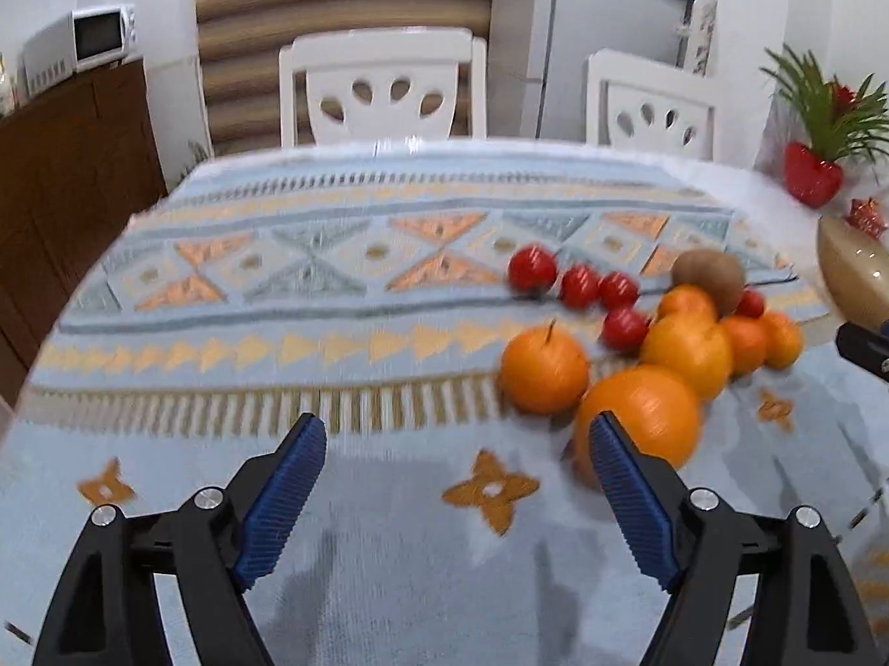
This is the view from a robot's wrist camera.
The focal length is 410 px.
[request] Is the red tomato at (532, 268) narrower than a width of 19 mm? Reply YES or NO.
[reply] NO
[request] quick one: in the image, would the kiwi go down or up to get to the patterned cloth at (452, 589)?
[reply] Down
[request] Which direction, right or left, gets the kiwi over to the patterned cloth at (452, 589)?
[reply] Left
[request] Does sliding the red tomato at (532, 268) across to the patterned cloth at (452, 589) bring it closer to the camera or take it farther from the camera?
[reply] Closer
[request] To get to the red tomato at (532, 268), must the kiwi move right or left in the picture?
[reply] Left
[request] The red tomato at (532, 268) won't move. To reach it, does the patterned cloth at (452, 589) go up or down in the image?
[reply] Up
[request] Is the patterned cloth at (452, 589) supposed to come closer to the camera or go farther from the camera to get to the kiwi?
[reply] Farther
